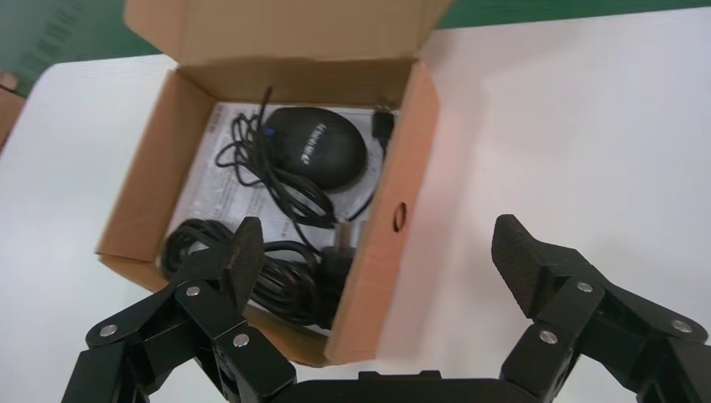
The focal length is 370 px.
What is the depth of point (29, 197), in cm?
45.6
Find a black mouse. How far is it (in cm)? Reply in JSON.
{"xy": [319, 150], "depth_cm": 23.4}
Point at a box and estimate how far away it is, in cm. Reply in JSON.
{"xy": [329, 49], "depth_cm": 22.6}
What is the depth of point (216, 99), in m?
0.334
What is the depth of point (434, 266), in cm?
22.0
